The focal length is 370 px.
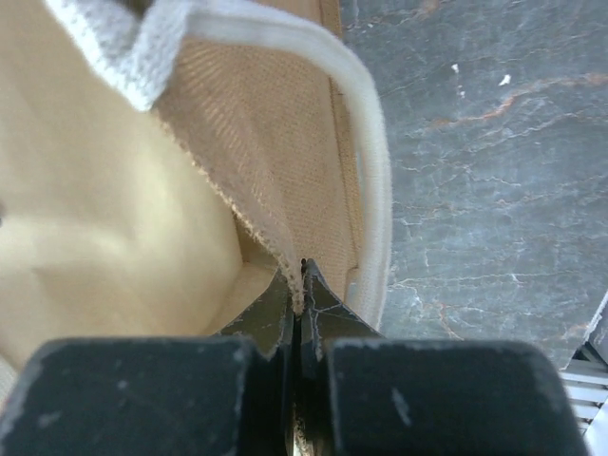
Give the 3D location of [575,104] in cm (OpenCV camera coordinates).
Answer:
(24.9, -11.5, 33.7)

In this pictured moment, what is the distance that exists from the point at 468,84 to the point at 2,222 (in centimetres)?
38.5

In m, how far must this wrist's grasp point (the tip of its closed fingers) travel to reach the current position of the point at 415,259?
0.29

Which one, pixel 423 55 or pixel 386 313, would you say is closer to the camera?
pixel 423 55

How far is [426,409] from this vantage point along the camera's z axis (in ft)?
0.10

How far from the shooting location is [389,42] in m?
0.33

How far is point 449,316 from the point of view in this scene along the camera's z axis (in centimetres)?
43.5

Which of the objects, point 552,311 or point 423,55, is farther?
point 552,311

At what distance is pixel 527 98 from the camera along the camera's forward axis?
1.107ft

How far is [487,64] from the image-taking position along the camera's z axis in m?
0.33

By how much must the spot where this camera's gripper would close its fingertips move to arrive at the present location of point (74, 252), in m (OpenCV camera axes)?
(-0.167, 0.000, 0.121)

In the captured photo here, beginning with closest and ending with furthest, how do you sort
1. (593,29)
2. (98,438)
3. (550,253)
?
(98,438) < (593,29) < (550,253)

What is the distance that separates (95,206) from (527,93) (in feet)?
1.24

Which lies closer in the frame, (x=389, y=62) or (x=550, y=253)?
(x=389, y=62)

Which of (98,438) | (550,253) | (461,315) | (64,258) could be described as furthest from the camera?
(461,315)

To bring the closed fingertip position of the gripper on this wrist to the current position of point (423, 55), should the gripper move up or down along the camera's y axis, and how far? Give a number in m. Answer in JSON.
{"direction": "up", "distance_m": 0.172}

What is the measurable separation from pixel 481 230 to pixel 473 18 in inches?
7.94

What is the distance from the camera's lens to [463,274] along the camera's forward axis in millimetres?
412

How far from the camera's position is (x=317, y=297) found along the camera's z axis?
101 mm

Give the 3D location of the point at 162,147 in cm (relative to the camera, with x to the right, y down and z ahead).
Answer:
(-9.9, -5.7, 26.0)

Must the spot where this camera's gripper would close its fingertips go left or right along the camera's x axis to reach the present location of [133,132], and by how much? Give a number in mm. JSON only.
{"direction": "left", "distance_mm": 115}

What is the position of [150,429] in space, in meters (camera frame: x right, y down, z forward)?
(-0.012, 0.016, 0.030)

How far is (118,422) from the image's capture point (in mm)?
30

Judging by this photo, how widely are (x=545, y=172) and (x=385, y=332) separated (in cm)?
24.5

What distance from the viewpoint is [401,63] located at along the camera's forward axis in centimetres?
33.2

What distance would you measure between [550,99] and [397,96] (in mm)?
140

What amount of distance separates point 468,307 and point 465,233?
0.314 feet
